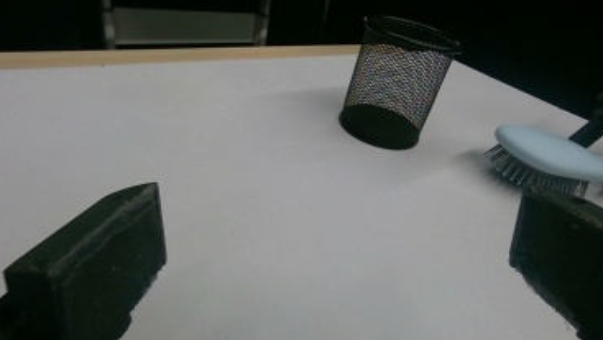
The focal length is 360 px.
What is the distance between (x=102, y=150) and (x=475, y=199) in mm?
292

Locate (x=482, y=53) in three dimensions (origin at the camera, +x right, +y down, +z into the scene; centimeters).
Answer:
(69.1, -44.6, 135.0)

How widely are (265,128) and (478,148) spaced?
0.761ft

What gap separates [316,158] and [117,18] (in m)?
1.523

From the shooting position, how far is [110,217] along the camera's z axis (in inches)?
2.64

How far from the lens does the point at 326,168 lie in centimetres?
28.8

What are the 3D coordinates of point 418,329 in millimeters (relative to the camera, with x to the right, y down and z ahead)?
(61, 83, 185)

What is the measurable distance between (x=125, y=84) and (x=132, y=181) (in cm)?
14.3

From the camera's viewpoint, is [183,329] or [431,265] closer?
[183,329]

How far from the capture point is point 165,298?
0.560 ft

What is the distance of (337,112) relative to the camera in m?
0.377

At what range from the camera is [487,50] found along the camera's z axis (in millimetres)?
1334

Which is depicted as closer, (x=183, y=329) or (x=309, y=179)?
(x=183, y=329)

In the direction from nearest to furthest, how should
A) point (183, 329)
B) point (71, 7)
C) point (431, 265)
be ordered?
point (183, 329)
point (431, 265)
point (71, 7)

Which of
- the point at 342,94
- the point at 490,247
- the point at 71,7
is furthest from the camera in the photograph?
the point at 71,7

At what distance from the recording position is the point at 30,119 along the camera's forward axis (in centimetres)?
26.1

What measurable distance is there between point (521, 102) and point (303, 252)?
49.5 centimetres

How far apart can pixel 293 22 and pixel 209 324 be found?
2.026 meters

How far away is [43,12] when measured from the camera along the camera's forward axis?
1.122 metres

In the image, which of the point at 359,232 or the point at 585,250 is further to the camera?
the point at 359,232

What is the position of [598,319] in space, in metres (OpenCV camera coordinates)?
(0.058, 0.029, 0.068)

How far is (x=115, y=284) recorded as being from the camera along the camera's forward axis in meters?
0.067

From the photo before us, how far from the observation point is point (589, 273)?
0.069 metres
